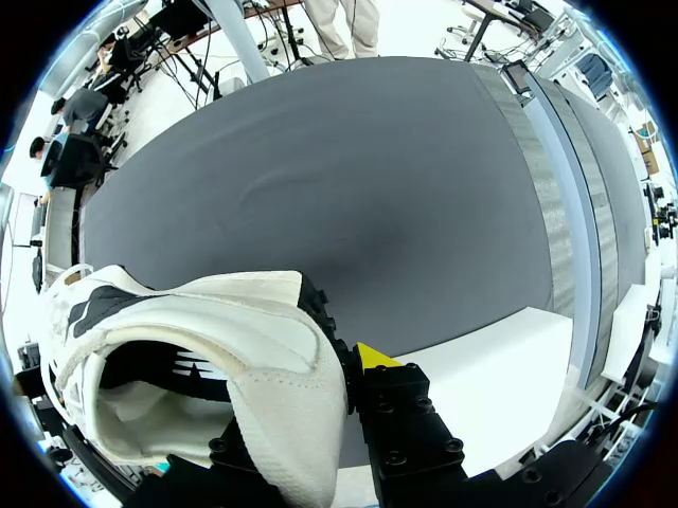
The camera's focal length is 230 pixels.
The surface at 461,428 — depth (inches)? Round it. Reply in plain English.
In this image, the depth of the surface at 461,428 is roughly 14in.
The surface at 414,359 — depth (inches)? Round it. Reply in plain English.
In this image, the depth of the surface at 414,359 is roughly 14in.
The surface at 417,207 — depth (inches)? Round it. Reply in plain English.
In this image, the depth of the surface at 417,207 is roughly 15in.
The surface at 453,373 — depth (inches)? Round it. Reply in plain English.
In this image, the depth of the surface at 453,373 is roughly 14in.
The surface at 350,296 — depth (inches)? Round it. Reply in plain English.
In this image, the depth of the surface at 350,296 is roughly 15in.
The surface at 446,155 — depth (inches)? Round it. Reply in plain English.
In this image, the depth of the surface at 446,155 is roughly 15in.
